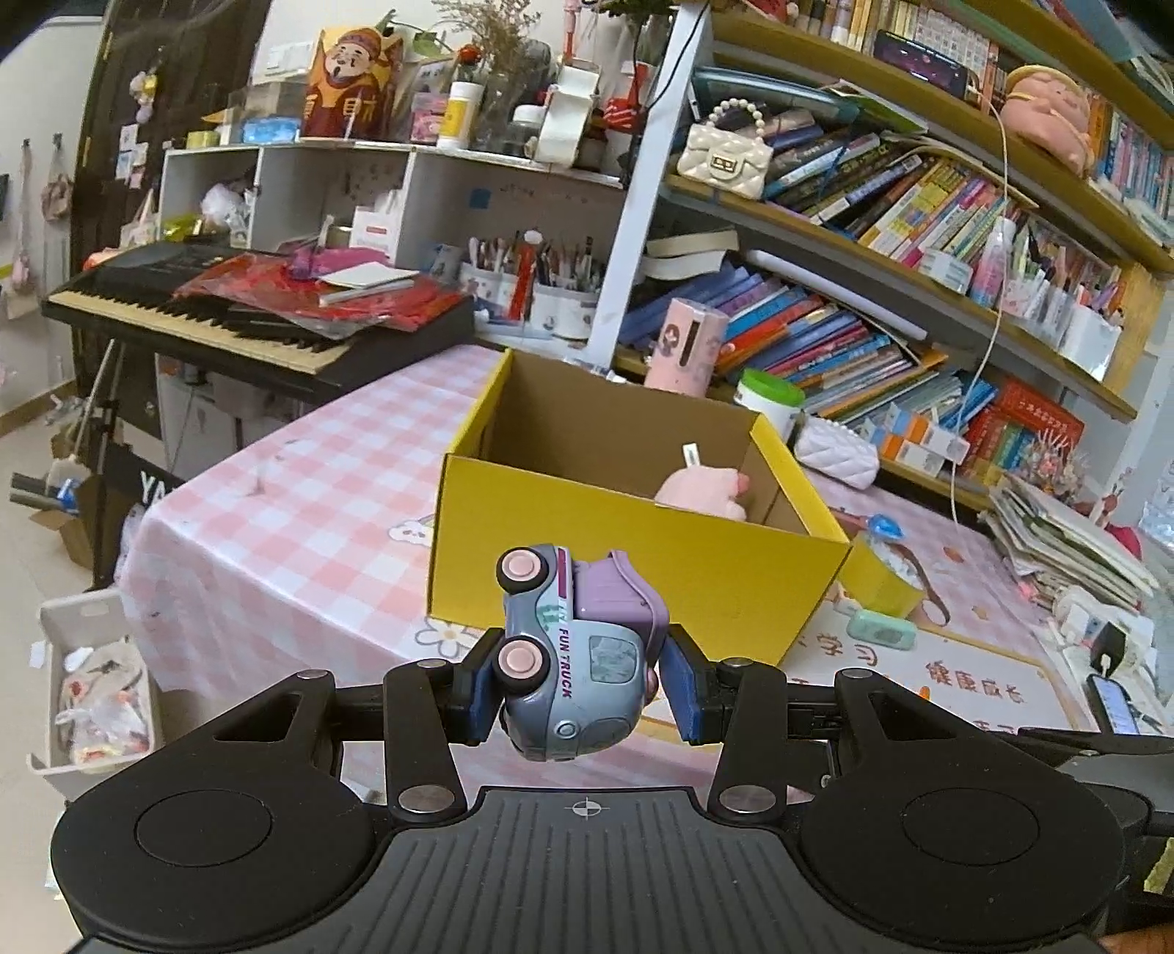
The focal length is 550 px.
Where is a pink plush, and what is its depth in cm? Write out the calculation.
Position in the image: (705, 489)
Edge pixels: (666, 480), (742, 497)
Apparent span = √((742 - 666)² + (497 - 480)²) = 78 px
True span ≈ 6.4 cm
Distance from the camera = focal length · true span / apparent span = 550 · 6.4 / 78 = 45.1 cm
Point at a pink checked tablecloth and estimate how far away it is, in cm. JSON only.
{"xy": [294, 514], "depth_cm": 37.7}
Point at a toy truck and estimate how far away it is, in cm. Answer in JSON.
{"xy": [580, 650], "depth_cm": 12.5}
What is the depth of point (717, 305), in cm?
80.8
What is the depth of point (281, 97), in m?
0.794
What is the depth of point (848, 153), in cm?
62.1
